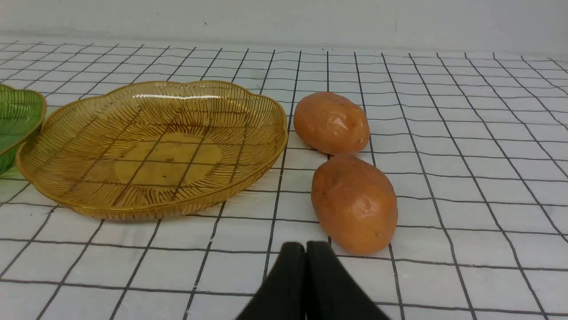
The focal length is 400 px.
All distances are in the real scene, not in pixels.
**Question:** Measure how far the spot at pixel 232,274 and the spot at pixel 33,209 are from each other. Answer in a sentence.
**Answer:** The distance separating the spot at pixel 232,274 and the spot at pixel 33,209 is roughly 0.194 meters.

**Question:** Report the depth value at the spot at pixel 33,209. Answer in a sentence.
**Answer:** The spot at pixel 33,209 sits 0.350 meters from the camera.

**Question:** Find the depth of the spot at pixel 447,37. Answer in a sentence.
**Answer:** From the look of it, the spot at pixel 447,37 is 0.707 meters from the camera.

